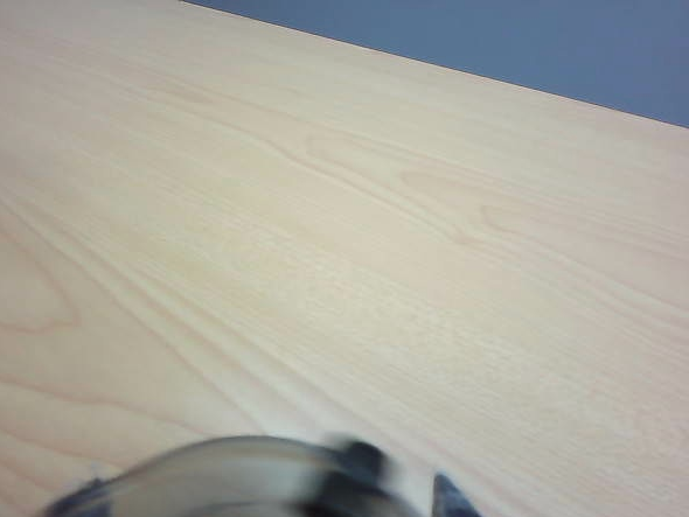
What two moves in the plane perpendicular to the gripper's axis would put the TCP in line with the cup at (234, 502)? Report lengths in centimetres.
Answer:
1.5 centimeters left and 4.2 centimeters down
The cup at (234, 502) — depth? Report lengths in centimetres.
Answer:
approximately 14.0 centimeters
